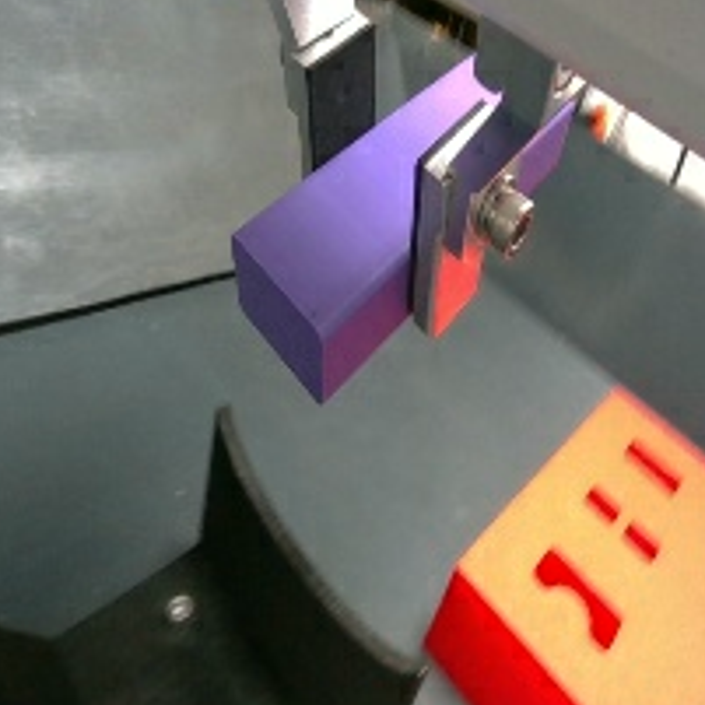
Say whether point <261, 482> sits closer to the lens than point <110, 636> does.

Nope.

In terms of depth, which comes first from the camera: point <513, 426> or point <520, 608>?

Point <520, 608> is in front.

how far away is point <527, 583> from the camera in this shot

Looks like 0.26 m.

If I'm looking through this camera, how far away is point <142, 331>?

0.38 m from the camera.

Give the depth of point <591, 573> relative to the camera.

Roughly 0.28 m.

